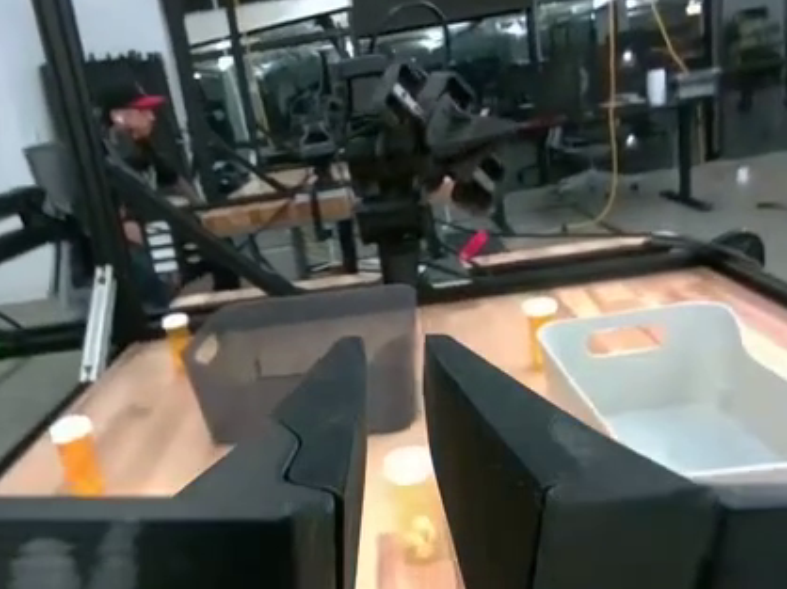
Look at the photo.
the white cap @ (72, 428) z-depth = 44.6 cm
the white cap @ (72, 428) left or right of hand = Left
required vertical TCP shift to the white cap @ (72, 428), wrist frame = 21.3 cm down
